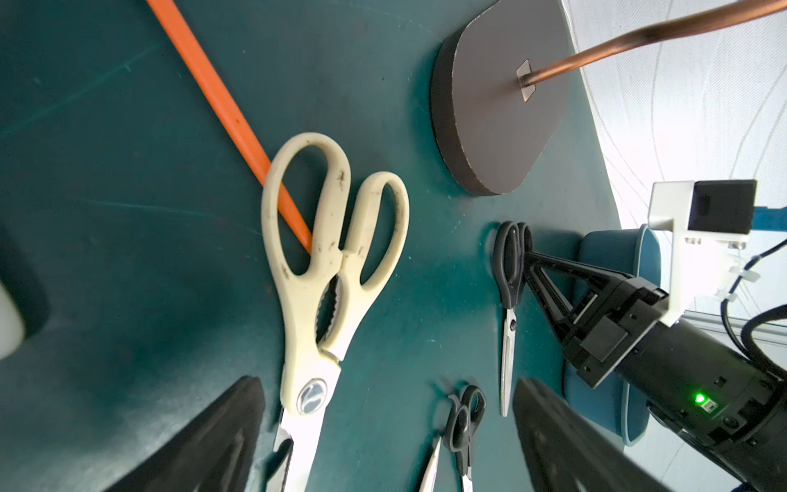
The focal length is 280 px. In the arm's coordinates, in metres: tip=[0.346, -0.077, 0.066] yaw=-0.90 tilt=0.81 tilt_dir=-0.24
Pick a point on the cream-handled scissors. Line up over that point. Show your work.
Cream-handled scissors: at (310, 374)
Where the gripper would land: (328, 351)
Offset right in the picture ~ -0.009 m
Offset up in the picture ~ -0.007 m
Picture right, in the arm's axes = (cos(yaw), sin(yaw)) = (cos(-0.90), sin(-0.90)) = (0.622, -0.783)
Picture up, in the arm's axes = (-sin(yaw), cos(yaw)) = (0.783, 0.622)
Move = offset right * picture right + offset up * picture up = -0.009 * (0.622, -0.783) + (-0.007) * (0.783, 0.622) = (-0.011, 0.003) m
Target = tip + move = (0.346, -0.077) + (-0.011, 0.003) = (0.335, -0.074) m
Distance to move = sqrt((-0.011)**2 + 0.003**2) = 0.011 m
Lined up before the move (within 0.02 m)? 0.011 < 0.02, so yes
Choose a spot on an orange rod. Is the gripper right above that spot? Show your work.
Orange rod: at (181, 36)
Where the gripper would land: (328, 351)
Offset right in the picture ~ -0.053 m
Offset up in the picture ~ 0.118 m
Picture right, in the arm's axes = (cos(yaw), sin(yaw)) = (cos(-0.90), sin(-0.90)) = (0.622, -0.783)
Picture up, in the arm's axes = (-sin(yaw), cos(yaw)) = (0.783, 0.622)
Move = offset right * picture right + offset up * picture up = -0.053 * (0.622, -0.783) + 0.118 * (0.783, 0.622) = (0.059, 0.115) m
Target = tip + move = (0.346, -0.077) + (0.059, 0.115) = (0.405, 0.038) m
Distance to move = sqrt(0.059**2 + 0.115**2) = 0.129 m
Lined up (within 0.02 m)? 0.129 >= 0.02, so no
